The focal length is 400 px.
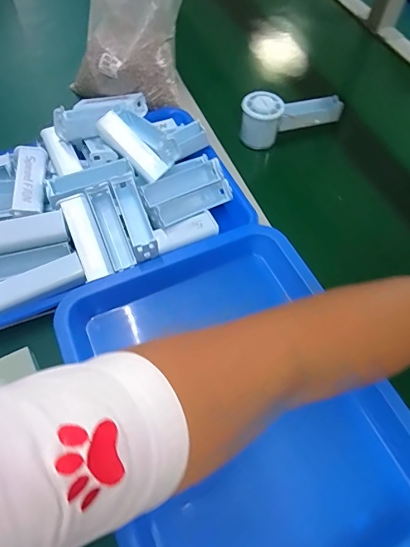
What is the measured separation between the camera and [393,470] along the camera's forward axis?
350mm

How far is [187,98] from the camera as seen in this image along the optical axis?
0.625 metres

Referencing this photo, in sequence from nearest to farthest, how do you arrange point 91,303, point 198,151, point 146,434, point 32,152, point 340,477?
point 146,434, point 340,477, point 91,303, point 32,152, point 198,151

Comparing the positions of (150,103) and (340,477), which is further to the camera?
(150,103)

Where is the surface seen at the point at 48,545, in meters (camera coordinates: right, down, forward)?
(-0.059, 0.102, 0.149)

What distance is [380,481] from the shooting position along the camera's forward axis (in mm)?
347

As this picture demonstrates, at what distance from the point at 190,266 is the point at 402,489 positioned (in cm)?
28.5

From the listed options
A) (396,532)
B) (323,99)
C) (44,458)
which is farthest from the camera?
(323,99)

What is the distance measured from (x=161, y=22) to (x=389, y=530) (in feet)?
2.024

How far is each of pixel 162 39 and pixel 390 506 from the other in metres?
0.611

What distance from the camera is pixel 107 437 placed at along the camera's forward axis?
170mm

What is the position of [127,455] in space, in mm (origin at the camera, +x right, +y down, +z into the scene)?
(-34, 80, 174)

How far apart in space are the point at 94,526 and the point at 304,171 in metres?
0.543

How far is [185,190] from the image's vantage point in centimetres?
47.0

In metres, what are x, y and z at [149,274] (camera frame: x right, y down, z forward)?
(-0.060, 0.002, 0.428)

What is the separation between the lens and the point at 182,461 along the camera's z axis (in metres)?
0.193

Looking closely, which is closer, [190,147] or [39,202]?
[39,202]

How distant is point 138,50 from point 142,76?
0.103 ft

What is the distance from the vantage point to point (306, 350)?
8.80 inches

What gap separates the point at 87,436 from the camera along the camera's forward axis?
0.165 metres

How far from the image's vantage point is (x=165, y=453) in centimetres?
18.6

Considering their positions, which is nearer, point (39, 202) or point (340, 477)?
point (340, 477)

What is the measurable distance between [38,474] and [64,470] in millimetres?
10
